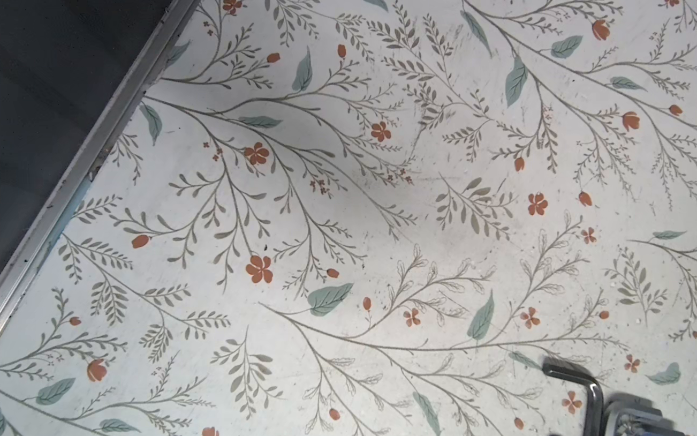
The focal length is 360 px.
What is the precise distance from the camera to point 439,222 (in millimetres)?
262

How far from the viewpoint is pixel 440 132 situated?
275mm

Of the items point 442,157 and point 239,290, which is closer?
point 239,290

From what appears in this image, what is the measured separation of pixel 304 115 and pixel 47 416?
0.245 m

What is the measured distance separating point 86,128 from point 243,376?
223 millimetres

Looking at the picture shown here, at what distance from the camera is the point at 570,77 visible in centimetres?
29.1

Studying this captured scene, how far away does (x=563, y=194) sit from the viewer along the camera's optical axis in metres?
0.272

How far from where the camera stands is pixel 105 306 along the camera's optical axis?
9.31 inches

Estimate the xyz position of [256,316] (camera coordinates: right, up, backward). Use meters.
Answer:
(-0.061, -0.063, -0.241)

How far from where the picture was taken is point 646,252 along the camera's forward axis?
26.8 centimetres

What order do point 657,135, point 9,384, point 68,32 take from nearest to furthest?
point 9,384
point 68,32
point 657,135

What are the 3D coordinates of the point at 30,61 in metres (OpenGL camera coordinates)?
(-0.198, 0.090, -0.242)

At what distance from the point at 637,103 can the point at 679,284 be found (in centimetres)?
13.7

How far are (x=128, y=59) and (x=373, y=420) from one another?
322 millimetres

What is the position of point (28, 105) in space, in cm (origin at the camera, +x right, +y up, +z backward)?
(-21.0, 6.8, -25.2)

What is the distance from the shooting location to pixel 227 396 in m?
0.231

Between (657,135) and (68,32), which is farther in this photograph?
(657,135)

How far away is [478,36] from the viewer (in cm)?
29.2

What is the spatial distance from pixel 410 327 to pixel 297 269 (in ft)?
0.285

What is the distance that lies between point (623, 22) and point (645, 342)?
0.793 ft

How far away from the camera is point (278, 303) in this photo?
24.4 cm

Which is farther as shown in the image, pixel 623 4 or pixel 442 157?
pixel 623 4

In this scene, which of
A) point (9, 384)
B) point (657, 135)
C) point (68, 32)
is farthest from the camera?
point (657, 135)
